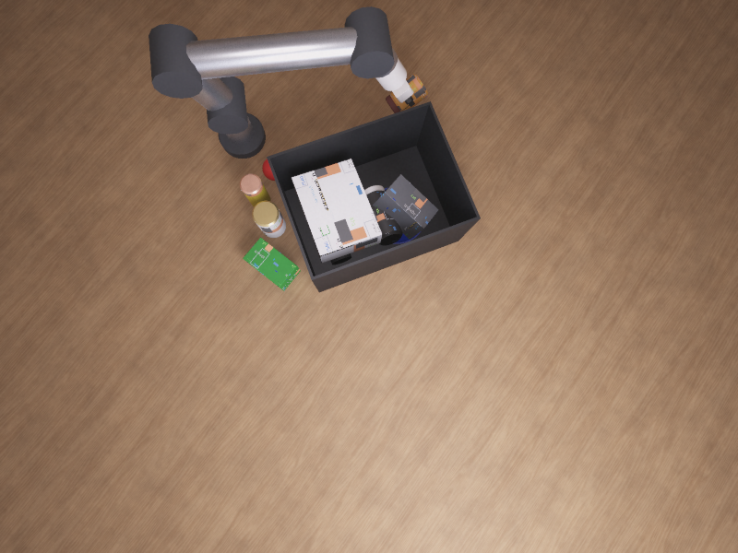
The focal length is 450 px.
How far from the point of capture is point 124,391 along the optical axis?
1141 millimetres

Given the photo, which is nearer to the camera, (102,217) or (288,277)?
(288,277)

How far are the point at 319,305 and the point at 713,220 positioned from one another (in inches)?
43.99

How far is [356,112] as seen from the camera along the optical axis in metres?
1.279

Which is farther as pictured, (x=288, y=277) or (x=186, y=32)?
(x=288, y=277)

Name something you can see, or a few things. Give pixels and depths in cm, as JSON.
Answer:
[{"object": "can", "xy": [268, 218], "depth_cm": 109.7}, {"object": "box", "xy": [407, 206], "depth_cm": 105.8}]

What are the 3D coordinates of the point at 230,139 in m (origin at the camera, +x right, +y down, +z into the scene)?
(-0.369, -0.365, 1.207)

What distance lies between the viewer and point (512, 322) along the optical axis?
1.201 meters

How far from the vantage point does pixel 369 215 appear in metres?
1.050

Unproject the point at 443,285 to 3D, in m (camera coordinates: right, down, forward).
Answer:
(0.198, 0.023, 1.210)

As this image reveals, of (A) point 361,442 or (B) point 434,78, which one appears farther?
(B) point 434,78

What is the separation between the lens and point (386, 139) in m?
1.152

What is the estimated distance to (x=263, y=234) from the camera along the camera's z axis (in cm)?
121.5

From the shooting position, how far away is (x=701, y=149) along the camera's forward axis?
129.7cm

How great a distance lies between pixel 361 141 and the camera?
110.8 cm

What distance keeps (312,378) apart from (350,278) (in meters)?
0.273

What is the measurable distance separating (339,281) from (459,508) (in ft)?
2.090

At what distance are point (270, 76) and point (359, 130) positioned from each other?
41.9 cm
